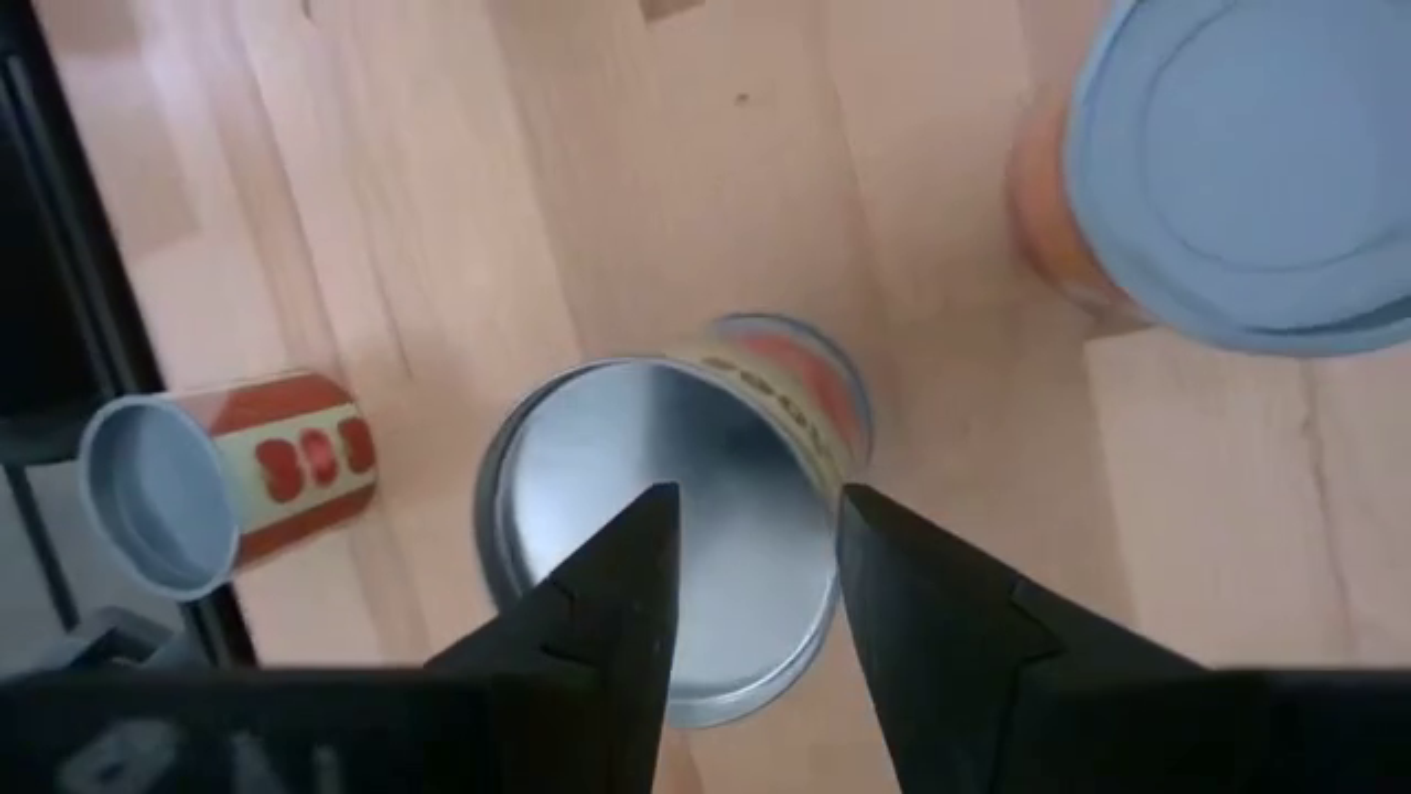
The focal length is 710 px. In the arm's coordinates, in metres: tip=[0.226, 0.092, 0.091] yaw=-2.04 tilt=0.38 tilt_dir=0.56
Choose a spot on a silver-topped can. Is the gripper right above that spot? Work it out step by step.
Silver-topped can: pixel (739, 552)
Where the gripper would land: (786, 505)
Gap right in the picture ≈ -0.008 m
Gap up in the picture ≈ -0.009 m
Picture right, in the arm's axes = (cos(yaw), sin(yaw)) = (cos(-2.04), sin(-2.04)) = (-0.452, -0.892)
Picture up, in the arm's axes = (-sin(yaw), cos(yaw)) = (0.892, -0.452)
Move = gap right × picture right + gap up × picture up = -0.008 × (-0.452, -0.892) + (-0.009) × (0.892, -0.452) = (-0.004, 0.011) m
Target = tip + move = (0.226, 0.092) + (-0.004, 0.011) = (0.222, 0.103) m
Length of the move = √((-0.004)² + 0.011²) = 0.012 m
Lined up (within 0.02 m)? 0.012 < 0.02, so yes
